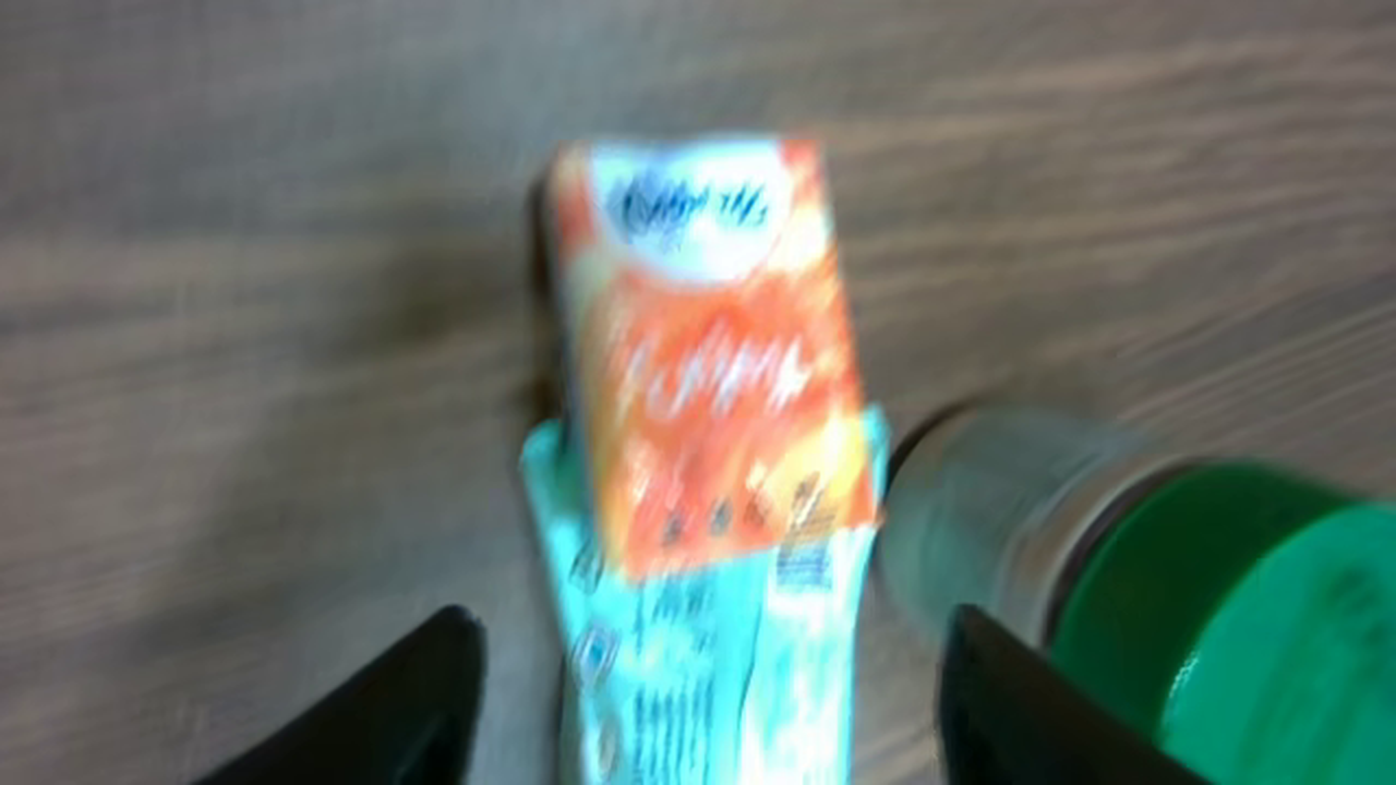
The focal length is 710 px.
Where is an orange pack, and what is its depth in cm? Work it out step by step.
Position in the image: (694, 262)
Edge pixels: (677, 145), (742, 552)
Apparent span = √((742 − 677)² + (552 − 145)²) = 412 px
Actual span ≈ 7.1 cm
Distance = focal length × actual span ÷ apparent span = 710 × 7.1 ÷ 412 = 12.2 cm
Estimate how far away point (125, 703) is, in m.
0.14
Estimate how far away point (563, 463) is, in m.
0.14
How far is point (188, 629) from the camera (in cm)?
13.9
